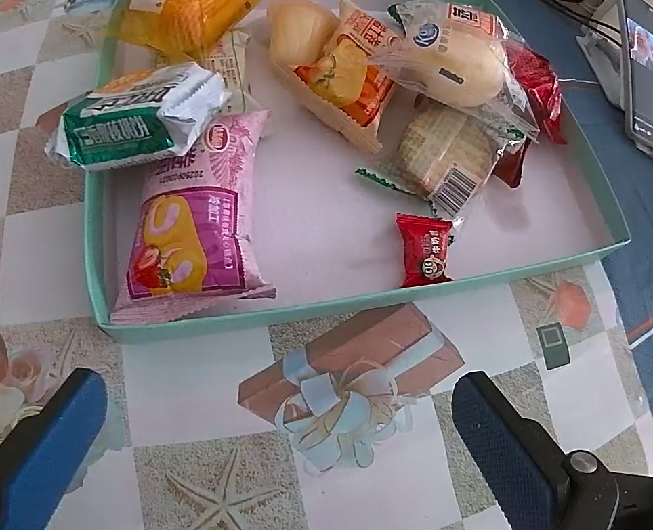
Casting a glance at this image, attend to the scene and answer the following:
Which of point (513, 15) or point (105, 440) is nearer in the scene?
point (105, 440)

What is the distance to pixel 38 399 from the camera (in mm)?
147

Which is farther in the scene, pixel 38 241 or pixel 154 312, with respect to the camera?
pixel 38 241

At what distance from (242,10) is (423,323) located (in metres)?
0.20

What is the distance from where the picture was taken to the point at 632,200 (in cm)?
27.0

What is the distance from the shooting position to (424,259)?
0.19m

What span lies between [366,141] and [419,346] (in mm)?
105

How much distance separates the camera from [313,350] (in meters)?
0.18

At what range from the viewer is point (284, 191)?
0.21 m

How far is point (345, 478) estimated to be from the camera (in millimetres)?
162

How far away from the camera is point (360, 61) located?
0.20 metres

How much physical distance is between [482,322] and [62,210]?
0.22m

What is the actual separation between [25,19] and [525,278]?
1.336ft

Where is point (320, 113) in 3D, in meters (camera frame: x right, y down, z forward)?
(-0.002, -0.080, 0.211)

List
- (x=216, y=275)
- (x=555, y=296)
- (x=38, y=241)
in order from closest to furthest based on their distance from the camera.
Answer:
1. (x=216, y=275)
2. (x=38, y=241)
3. (x=555, y=296)

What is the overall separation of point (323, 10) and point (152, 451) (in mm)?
250

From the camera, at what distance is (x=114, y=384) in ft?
0.52

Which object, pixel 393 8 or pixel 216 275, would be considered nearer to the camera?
pixel 216 275

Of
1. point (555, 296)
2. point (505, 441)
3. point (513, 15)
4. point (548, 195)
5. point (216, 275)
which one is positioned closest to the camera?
point (505, 441)

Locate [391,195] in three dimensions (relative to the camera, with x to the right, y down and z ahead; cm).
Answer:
(3.5, -3.6, 21.7)

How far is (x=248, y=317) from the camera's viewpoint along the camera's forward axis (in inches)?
6.31

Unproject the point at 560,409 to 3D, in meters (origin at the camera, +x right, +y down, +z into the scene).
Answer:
(0.130, 0.079, 0.193)

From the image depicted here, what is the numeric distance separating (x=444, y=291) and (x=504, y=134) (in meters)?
0.09
